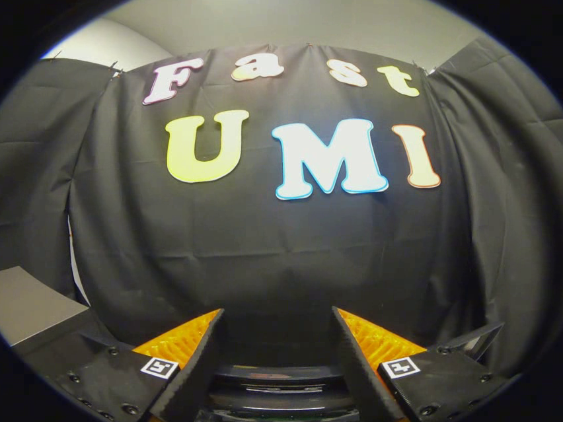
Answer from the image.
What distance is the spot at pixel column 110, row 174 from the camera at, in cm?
66.7
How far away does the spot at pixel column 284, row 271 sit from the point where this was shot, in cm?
63.7
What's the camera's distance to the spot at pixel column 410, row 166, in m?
0.680
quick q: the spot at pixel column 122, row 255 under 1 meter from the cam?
Yes
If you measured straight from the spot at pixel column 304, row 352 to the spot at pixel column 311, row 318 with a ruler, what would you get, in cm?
17.9
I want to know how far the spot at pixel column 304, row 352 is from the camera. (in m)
0.612
